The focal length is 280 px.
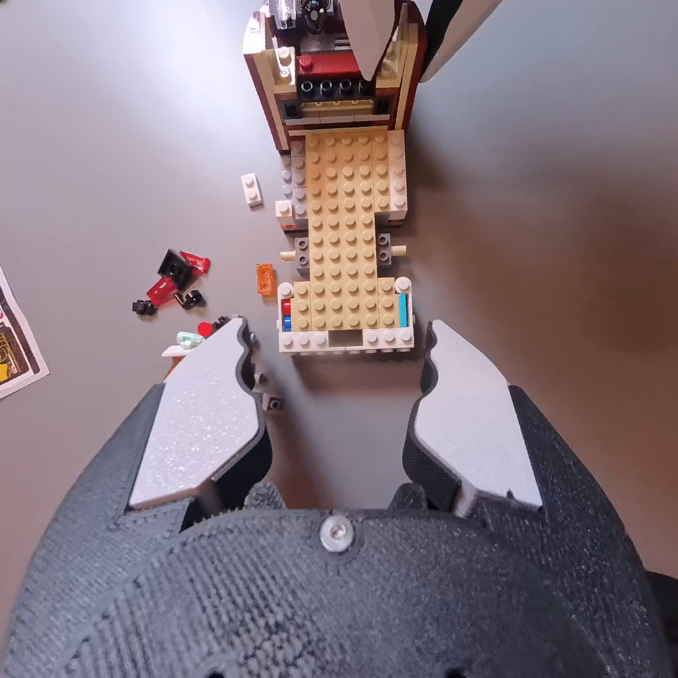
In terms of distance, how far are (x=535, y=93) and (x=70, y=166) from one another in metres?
0.265

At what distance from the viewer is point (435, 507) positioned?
2.84 inches

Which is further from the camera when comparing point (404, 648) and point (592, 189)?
point (592, 189)

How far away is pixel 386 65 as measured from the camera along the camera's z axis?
113mm

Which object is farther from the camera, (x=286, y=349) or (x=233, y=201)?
(x=233, y=201)

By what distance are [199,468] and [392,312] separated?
101mm

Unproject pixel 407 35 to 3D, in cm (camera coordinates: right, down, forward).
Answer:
(2.4, -10.8, 10.1)

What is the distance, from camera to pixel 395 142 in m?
0.138

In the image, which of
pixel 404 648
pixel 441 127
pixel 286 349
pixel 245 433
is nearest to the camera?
pixel 404 648

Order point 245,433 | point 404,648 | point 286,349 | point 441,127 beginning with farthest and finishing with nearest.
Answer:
point 441,127 → point 286,349 → point 245,433 → point 404,648

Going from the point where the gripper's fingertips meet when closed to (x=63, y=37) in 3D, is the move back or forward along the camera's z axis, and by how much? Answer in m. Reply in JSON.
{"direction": "forward", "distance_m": 0.022}

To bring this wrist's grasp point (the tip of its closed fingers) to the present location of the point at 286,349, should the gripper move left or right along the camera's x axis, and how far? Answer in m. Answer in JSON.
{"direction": "left", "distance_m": 0.025}

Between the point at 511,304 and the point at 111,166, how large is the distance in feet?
0.778

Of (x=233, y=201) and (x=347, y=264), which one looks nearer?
(x=347, y=264)

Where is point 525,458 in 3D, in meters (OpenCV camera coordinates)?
(0.044, 0.028, 0.067)

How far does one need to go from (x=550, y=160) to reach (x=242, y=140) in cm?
17.1

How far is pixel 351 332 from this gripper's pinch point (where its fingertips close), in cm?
0.9

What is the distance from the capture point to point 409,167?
0.517 ft

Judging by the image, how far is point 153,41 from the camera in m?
0.165

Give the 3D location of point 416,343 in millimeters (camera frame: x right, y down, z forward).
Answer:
(42, 2, 154)

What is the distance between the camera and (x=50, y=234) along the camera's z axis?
0.532 feet

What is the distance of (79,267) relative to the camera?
0.529 feet

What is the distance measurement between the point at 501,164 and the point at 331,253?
4.29 inches

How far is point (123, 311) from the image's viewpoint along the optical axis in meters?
0.160

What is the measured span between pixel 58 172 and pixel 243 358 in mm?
176

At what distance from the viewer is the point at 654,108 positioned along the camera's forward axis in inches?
6.05

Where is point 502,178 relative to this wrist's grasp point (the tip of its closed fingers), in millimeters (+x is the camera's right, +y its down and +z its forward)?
(90, -78, 11)
